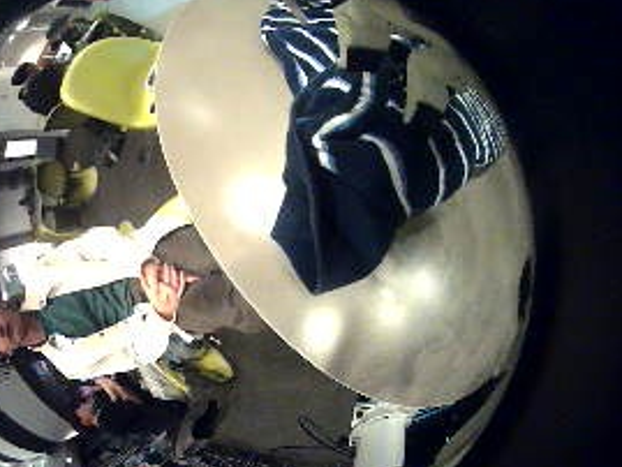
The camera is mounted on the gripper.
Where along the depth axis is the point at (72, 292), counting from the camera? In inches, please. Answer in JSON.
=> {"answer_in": 5.6}
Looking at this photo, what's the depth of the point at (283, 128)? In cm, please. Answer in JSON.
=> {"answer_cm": 14.1}
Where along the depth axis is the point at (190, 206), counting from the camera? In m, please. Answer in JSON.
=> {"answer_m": 0.150}
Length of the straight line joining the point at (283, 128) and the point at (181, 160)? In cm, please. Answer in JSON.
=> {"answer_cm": 11.3}
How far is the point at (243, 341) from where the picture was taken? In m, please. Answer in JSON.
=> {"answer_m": 1.026}
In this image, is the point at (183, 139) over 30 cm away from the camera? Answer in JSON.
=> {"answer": false}
